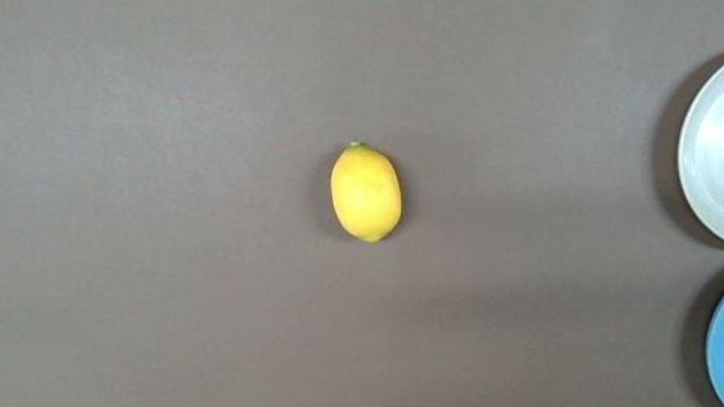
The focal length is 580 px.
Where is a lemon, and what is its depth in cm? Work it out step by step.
Position in the image: (365, 190)
Opposite edges: (365, 145), (365, 240)
Size in pixels = 240 − 145 = 95 px
True size ≈ 8.5 cm
Distance = focal length × true size / size in pixels = 580 × 8.5 / 95 = 51.9 cm
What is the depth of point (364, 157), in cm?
51.7
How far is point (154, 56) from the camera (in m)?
0.549
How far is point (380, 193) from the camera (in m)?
0.512
